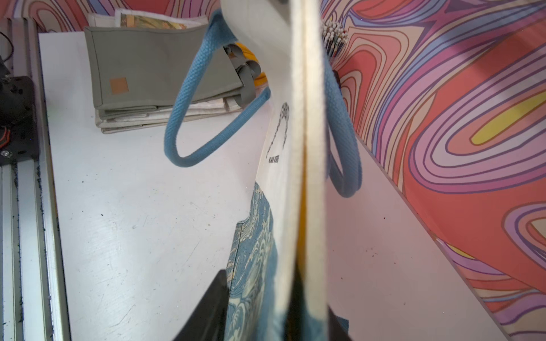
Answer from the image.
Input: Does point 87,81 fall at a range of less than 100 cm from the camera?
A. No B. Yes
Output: B
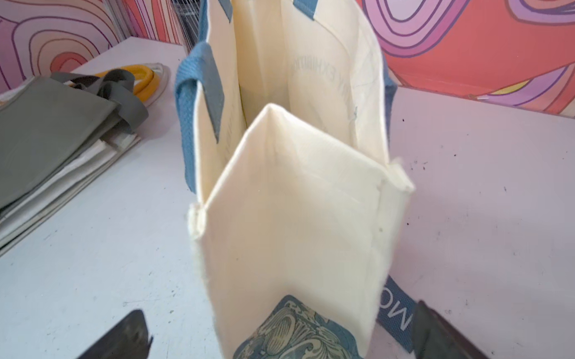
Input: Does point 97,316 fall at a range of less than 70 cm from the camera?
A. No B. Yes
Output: B
